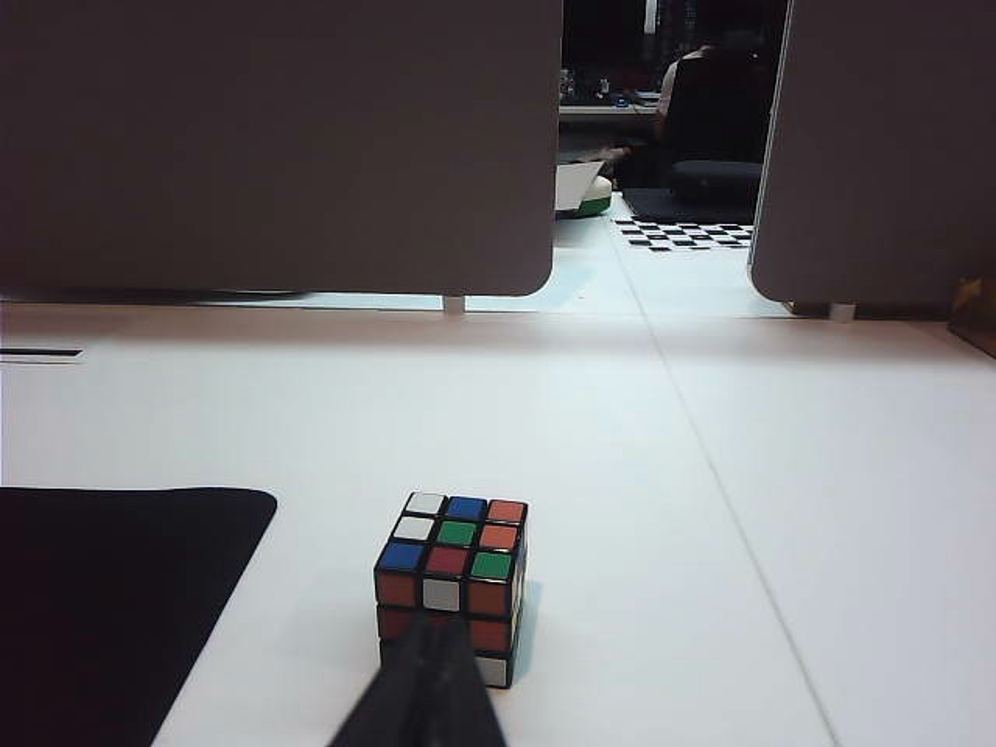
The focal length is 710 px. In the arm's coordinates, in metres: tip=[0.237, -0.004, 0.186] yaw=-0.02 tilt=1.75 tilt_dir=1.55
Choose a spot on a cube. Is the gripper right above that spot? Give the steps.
Cube: at (452, 561)
Going straight down, the gripper lands: below the picture
Offset right in the picture ≈ -0.014 m
Offset up in the picture ≈ 0.168 m
Picture right, in the arm's axes = (cos(yaw), sin(yaw)) = (cos(-0.02), sin(-0.02)) = (1.000, -0.020)
Picture up, in the arm's axes = (-sin(yaw), cos(yaw)) = (0.020, 1.000)
Move = offset right · picture right + offset up · picture up = -0.014 · (1.000, -0.020) + 0.168 · (0.020, 1.000) = (-0.011, 0.168) m
Goal = tip + move = (0.237, -0.004) + (-0.011, 0.168) = (0.226, 0.164) m
Distance to move = √((-0.011)² + 0.168²) = 0.168 m
Lined up (within 0.02 m)? 0.168 ≥ 0.02, so no
